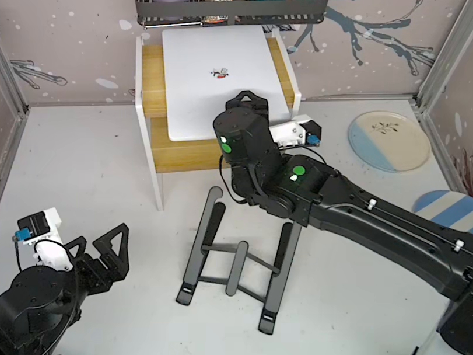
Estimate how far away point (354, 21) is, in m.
1.117
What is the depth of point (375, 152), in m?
1.112
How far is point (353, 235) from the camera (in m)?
0.511
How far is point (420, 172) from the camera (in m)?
1.079
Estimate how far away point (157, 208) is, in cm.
99.8
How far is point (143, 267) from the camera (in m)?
0.912
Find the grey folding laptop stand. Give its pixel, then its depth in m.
(231, 265), 0.863 m
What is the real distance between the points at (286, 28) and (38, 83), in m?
0.717
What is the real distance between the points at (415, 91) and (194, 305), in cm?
90.6
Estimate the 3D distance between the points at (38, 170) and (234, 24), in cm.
61.6
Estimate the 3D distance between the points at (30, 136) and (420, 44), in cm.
111.8
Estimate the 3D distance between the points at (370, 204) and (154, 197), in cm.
54.6
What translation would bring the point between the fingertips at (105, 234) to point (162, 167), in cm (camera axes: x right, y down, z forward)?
7.3, -9.5, 20.4
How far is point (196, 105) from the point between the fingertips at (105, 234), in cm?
26.7
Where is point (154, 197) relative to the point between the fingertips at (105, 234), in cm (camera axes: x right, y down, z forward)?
5.1, -2.3, 26.6
